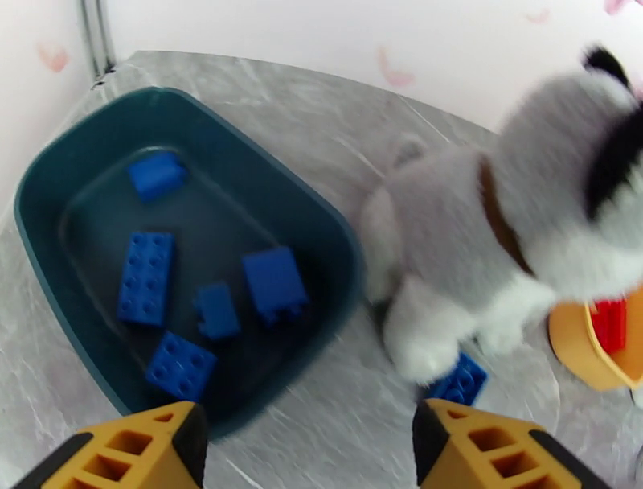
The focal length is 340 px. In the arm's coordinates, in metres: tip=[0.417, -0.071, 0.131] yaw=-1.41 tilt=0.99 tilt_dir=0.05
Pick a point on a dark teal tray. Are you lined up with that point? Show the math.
Dark teal tray: at (239, 204)
Spot straight below the gripper: (281, 419)
Gap right in the picture ≈ -0.040 m
Gap up in the picture ≈ 0.154 m
Picture right, in the arm's axes = (cos(yaw), sin(yaw)) = (cos(-1.41), sin(-1.41)) = (0.160, -0.987)
Picture up, in the arm's axes = (-sin(yaw), cos(yaw)) = (0.987, 0.160)
Move = gap right · picture right + gap up · picture up = -0.040 · (0.160, -0.987) + 0.154 · (0.987, 0.160) = (0.146, 0.064) m
Goal = tip + move = (0.417, -0.071) + (0.146, 0.064) = (0.563, -0.007) m
Length of the move = √(0.146² + 0.064²) = 0.159 m
Lined up (within 0.02 m)? 0.159 ≥ 0.02, so no
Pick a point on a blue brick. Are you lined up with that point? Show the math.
Blue brick: at (277, 291)
Spot straight below the gripper: (281, 419)
Gap right in the picture ≈ -0.008 m
Gap up in the picture ≈ 0.076 m
Picture right, in the arm's axes = (cos(yaw), sin(yaw)) = (cos(-1.41), sin(-1.41)) = (0.160, -0.987)
Picture up, in the arm's axes = (-sin(yaw), cos(yaw)) = (0.987, 0.160)
Move = gap right · picture right + gap up · picture up = -0.008 · (0.160, -0.987) + 0.076 · (0.987, 0.160) = (0.074, 0.020) m
Goal = tip + move = (0.417, -0.071) + (0.074, 0.020) = (0.491, -0.051) m
Length of the move = √(0.074² + 0.020²) = 0.077 m
Lined up (within 0.02 m)? 0.077 ≥ 0.02, so no
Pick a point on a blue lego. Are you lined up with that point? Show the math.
Blue lego: at (179, 369)
Spot straight below the gripper: (281, 419)
Gap right in the picture ≈ -0.060 m
Gap up in the picture ≈ 0.022 m
Picture right, in the arm's axes = (cos(yaw), sin(yaw)) = (cos(-1.41), sin(-1.41)) = (0.160, -0.987)
Picture up, in the arm's axes = (-sin(yaw), cos(yaw)) = (0.987, 0.160)
Move = gap right · picture right + gap up · picture up = -0.060 · (0.160, -0.987) + 0.022 · (0.987, 0.160) = (0.012, 0.063) m
Goal = tip + move = (0.417, -0.071) + (0.012, 0.063) = (0.429, -0.008) m
Length of the move = √(0.012² + 0.063²) = 0.064 m
Lined up (within 0.02 m)? 0.064 ≥ 0.02, so no
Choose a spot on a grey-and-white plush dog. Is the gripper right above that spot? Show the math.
Grey-and-white plush dog: at (478, 240)
Spot straight below the gripper: (281, 419)
Gap right in the picture ≈ 0.080 m
Gap up in the picture ≈ 0.075 m
Picture right, in the arm's axes = (cos(yaw), sin(yaw)) = (cos(-1.41), sin(-1.41)) = (0.160, -0.987)
Picture up, in the arm's axes = (-sin(yaw), cos(yaw)) = (0.987, 0.160)
Move = gap right · picture right + gap up · picture up = 0.080 · (0.160, -0.987) + 0.075 · (0.987, 0.160) = (0.087, -0.067) m
Goal = tip + move = (0.417, -0.071) + (0.087, -0.067) = (0.504, -0.138) m
Length of the move = √(0.087² + (-0.067)²) = 0.110 m
Lined up (within 0.02 m)? 0.110 ≥ 0.02, so no
